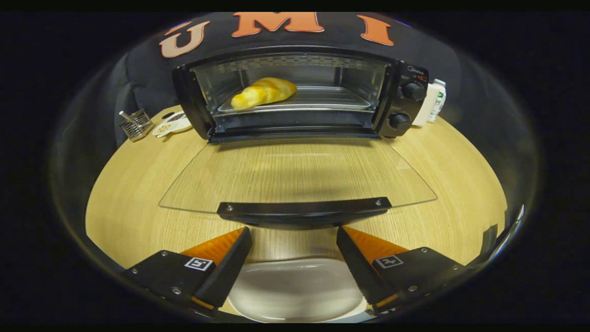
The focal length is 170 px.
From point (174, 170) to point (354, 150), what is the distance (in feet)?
1.00

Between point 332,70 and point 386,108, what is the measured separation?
22.3cm

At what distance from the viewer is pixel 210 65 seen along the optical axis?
183 mm

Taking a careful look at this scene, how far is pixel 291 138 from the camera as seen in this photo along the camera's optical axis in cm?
26.3

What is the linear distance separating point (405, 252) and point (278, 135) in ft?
0.79

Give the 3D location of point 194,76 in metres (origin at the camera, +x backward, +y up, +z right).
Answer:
(-0.173, 0.153, -0.144)

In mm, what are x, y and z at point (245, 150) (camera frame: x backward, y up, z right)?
(-256, 28, -78)

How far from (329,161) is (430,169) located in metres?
0.20

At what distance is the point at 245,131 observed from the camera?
268 millimetres

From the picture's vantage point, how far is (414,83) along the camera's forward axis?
161 millimetres

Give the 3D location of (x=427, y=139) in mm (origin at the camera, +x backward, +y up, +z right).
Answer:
(-298, 78, 313)

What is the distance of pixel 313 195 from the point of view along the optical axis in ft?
0.65

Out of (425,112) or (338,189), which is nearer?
(338,189)

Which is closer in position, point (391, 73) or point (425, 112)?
point (391, 73)

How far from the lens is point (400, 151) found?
261 millimetres

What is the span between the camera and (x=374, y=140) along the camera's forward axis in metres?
0.28

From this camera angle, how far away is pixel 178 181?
21.1 centimetres

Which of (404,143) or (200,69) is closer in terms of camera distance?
(200,69)

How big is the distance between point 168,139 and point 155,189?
7.13 inches

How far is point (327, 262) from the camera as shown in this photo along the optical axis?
0.12 m

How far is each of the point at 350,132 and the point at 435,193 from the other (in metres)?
0.19
